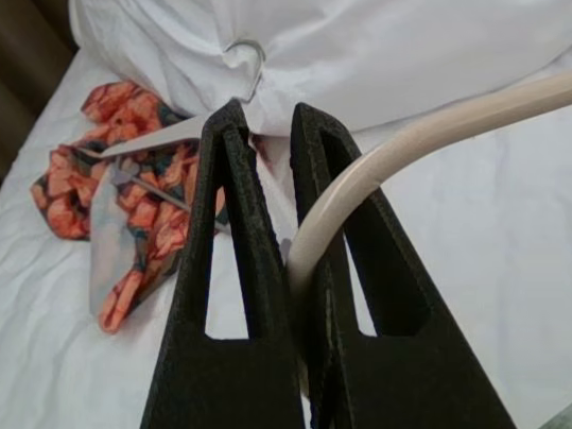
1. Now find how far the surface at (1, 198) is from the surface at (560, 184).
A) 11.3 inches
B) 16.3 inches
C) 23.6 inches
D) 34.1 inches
D)
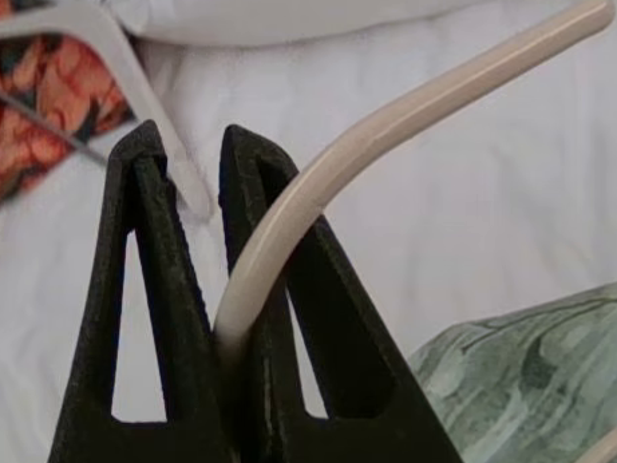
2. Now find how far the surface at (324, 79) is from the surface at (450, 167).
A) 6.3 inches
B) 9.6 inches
A)
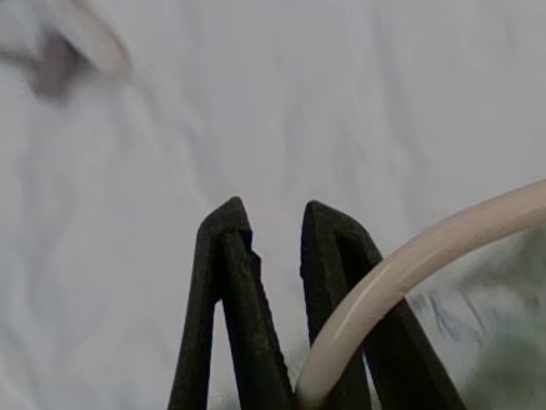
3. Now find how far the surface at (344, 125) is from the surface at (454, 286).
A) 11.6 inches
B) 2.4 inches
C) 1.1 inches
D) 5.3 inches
D)
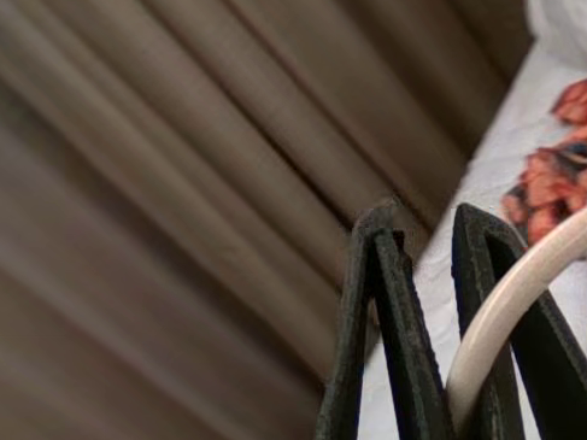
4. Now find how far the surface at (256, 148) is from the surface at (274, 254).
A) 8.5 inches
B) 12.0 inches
A)
